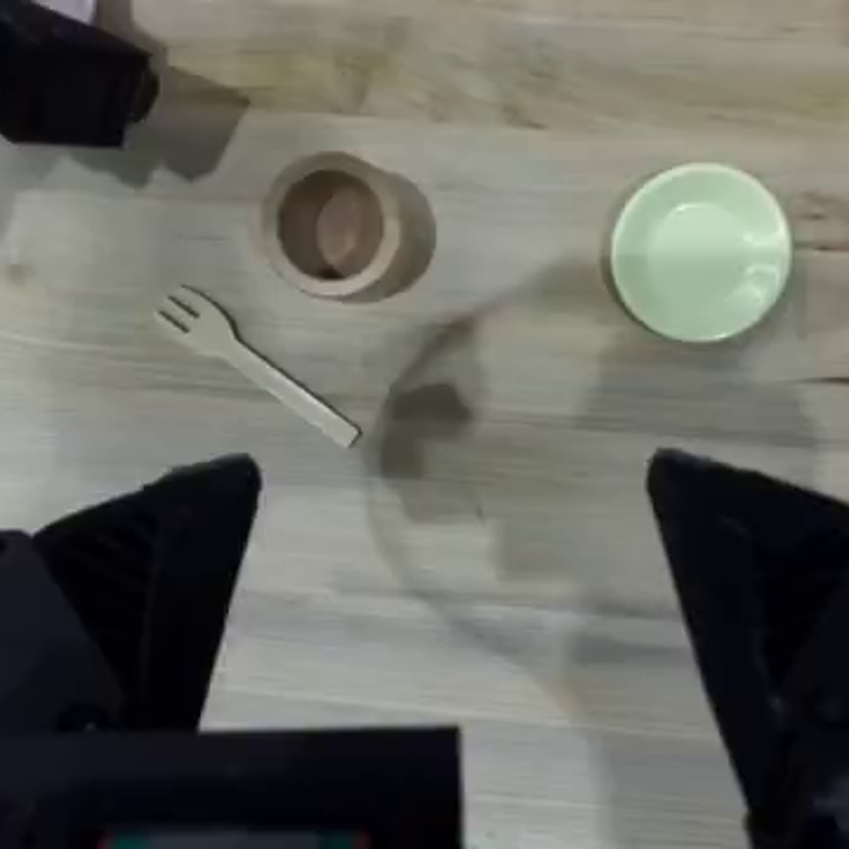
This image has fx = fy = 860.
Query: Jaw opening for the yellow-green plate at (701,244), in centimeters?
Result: Something like 7.9 cm.
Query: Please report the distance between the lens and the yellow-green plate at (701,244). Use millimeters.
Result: It's about 393 mm away.
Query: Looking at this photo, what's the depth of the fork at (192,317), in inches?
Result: The depth is 16.3 in.
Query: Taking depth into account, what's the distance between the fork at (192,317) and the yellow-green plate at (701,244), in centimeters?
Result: Straight line: 24.1 cm.
